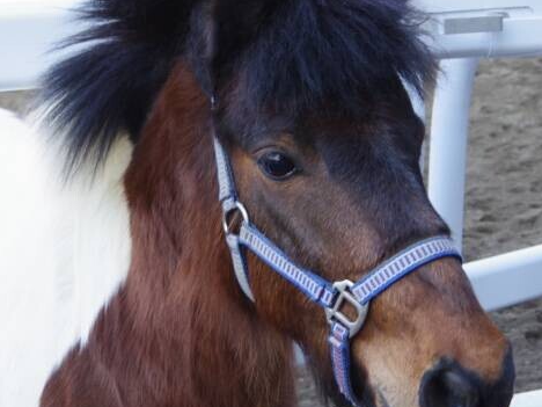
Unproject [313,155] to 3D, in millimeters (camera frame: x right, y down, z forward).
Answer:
(61, -69, 1481)

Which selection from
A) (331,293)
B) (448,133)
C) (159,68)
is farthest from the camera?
(448,133)

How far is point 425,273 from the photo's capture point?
1373 mm

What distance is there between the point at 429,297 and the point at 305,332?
0.26 metres

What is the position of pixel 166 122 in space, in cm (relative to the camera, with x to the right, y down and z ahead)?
(-18, -14, 173)

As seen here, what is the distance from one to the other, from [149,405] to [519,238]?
3780 millimetres

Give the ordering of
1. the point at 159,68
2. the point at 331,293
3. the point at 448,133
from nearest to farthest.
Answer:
the point at 331,293 < the point at 159,68 < the point at 448,133

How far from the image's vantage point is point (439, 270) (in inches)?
54.3

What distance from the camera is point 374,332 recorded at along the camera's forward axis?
1.40 meters

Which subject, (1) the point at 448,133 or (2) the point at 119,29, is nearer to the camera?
(2) the point at 119,29

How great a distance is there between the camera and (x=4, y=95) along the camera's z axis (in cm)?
819

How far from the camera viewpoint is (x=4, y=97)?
8.41m

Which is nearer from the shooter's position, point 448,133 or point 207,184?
point 207,184

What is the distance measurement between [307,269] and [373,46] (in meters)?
0.34

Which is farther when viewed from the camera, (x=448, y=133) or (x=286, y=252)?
(x=448, y=133)

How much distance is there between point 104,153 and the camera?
1.74 meters

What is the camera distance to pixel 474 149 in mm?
6938

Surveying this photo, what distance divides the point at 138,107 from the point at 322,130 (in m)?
0.41

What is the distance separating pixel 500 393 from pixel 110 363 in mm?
827

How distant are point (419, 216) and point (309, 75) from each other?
0.83ft

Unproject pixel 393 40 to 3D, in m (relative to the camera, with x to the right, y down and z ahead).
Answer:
(0.18, -0.24, 1.51)

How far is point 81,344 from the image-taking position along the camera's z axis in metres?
1.94

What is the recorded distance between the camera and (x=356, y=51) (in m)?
1.46
